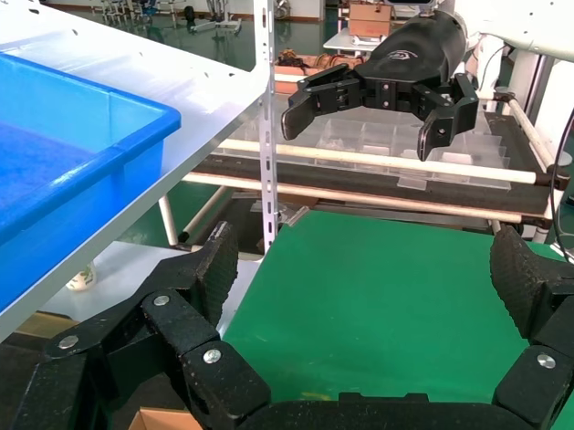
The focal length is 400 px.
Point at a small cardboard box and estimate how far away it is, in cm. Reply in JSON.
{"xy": [369, 16], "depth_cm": 326.2}
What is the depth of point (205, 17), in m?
4.840
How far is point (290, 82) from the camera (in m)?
1.379
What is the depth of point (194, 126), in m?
0.476
